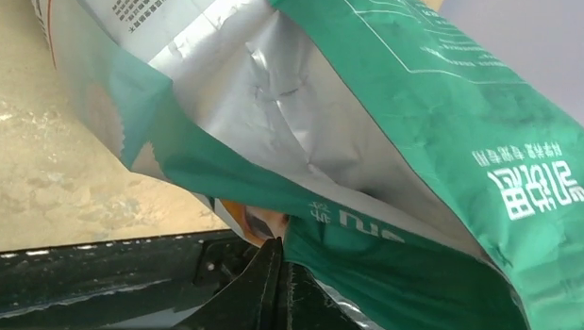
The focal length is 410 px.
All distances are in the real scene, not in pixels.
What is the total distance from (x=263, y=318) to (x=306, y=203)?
0.150ft

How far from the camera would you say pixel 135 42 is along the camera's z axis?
0.16 meters

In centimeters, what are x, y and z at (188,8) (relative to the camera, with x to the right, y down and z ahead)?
(-3.9, -5.9, 15.6)

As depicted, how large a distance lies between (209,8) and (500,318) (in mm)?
139

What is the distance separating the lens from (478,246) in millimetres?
88

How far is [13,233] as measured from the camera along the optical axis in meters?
0.35

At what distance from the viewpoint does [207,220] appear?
1.737 ft

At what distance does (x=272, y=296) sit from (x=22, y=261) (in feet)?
1.21

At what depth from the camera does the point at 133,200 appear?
0.43 m

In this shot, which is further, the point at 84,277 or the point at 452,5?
the point at 452,5

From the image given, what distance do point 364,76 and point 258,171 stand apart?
4.2 centimetres

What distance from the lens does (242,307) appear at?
3.30 inches

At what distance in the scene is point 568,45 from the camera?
0.63 meters

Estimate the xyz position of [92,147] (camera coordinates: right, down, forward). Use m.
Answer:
(-0.180, -0.015, 0.371)

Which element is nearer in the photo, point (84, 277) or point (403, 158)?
point (403, 158)

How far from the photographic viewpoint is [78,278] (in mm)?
417

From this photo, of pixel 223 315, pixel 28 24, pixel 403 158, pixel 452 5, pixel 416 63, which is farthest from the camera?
pixel 452 5

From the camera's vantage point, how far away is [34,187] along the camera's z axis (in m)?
0.35

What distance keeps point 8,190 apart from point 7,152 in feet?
0.12

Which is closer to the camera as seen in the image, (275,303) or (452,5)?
(275,303)

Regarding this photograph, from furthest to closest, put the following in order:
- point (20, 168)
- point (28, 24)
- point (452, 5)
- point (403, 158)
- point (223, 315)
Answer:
point (452, 5), point (20, 168), point (28, 24), point (403, 158), point (223, 315)

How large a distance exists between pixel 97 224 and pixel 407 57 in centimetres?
37.9

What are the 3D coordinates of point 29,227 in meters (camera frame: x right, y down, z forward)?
(-0.232, 0.056, 0.360)
